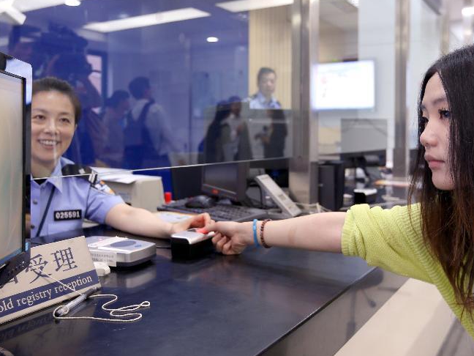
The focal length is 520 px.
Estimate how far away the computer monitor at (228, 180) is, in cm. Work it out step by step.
Opposite edges: (202, 182), (247, 182)
Real size ≈ 18.3 cm
Size in the image = 247 - 202 = 45 px
Depth = focal length · real size / size in the image = 520 · 18.3 / 45 = 211.5 cm
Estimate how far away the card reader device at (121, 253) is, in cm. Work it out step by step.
Opposite edges: (88, 250), (156, 252)
Real size ≈ 15.2 cm
Size in the image = √((156 - 88)² + (252 - 250)²) = 68 px
Depth = focal length · real size / size in the image = 520 · 15.2 / 68 = 116.2 cm
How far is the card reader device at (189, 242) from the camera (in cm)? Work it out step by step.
Opposite edges: (170, 244), (213, 244)
Real size ≈ 10.6 cm
Size in the image = 213 - 170 = 43 px
Depth = focal length · real size / size in the image = 520 · 10.6 / 43 = 128.2 cm
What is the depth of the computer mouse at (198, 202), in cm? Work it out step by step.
Opposite edges: (185, 202), (215, 202)
Real size ≈ 11.5 cm
Size in the image = 215 - 185 = 30 px
Depth = focal length · real size / size in the image = 520 · 11.5 / 30 = 199.3 cm
